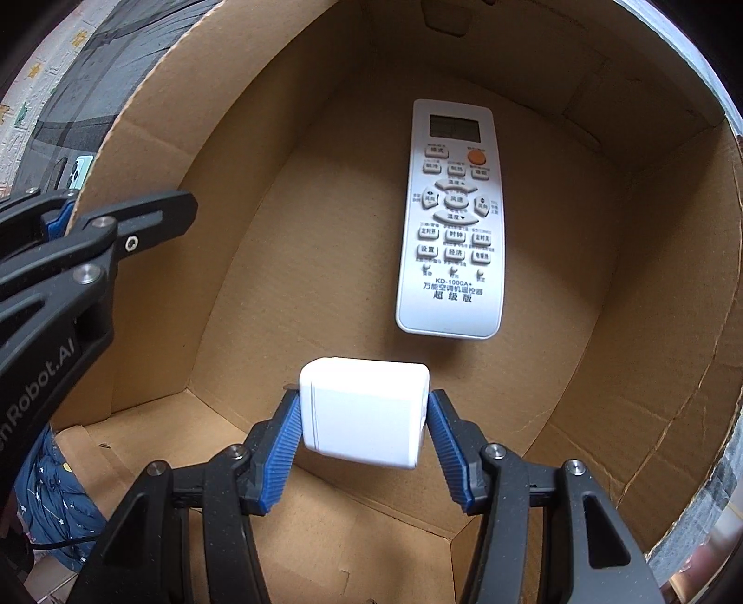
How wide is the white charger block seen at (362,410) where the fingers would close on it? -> My estimate is 1.9 inches.
